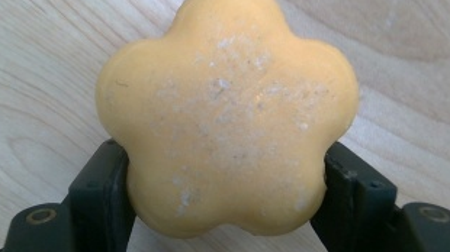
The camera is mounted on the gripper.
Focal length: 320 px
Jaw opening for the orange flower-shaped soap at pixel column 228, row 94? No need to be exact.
6 cm, roughly.
